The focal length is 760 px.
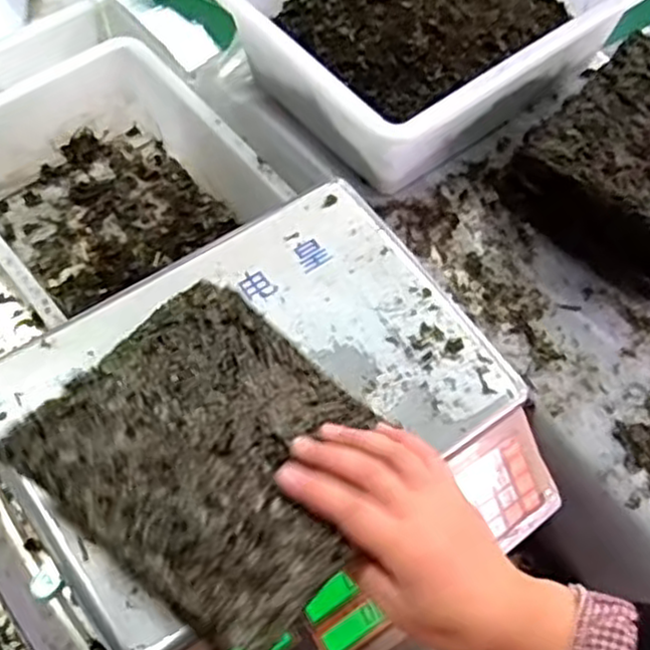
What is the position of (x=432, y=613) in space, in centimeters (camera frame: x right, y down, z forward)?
(5.8, 15.4, 39.2)

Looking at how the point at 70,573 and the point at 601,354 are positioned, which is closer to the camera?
the point at 70,573

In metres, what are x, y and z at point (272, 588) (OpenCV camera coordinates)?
(-0.027, 0.136, 0.380)

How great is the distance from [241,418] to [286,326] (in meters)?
0.10

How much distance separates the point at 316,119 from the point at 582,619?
530 mm

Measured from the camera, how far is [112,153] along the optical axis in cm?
94.2

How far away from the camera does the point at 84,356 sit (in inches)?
20.54

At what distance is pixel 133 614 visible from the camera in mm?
440

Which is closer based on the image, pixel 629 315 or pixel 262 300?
pixel 262 300

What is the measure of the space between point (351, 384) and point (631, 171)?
0.32 m

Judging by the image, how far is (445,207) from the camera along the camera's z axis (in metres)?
0.74

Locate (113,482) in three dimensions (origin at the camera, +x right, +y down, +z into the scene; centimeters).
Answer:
(-11.8, 8.8, 41.6)

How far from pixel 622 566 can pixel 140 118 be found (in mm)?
732

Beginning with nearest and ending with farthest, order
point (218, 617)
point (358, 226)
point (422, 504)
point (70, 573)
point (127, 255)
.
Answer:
point (218, 617)
point (422, 504)
point (70, 573)
point (358, 226)
point (127, 255)

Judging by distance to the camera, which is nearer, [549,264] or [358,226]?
[358,226]

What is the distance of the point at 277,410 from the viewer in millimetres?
475

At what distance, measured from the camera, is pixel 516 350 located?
67.1cm

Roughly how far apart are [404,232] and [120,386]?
35.0cm

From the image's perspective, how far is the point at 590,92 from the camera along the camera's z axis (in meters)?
0.70

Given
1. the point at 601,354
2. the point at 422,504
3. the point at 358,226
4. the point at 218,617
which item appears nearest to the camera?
the point at 218,617

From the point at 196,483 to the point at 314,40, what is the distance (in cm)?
50.1

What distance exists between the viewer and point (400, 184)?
2.395 feet

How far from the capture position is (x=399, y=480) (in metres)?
0.42
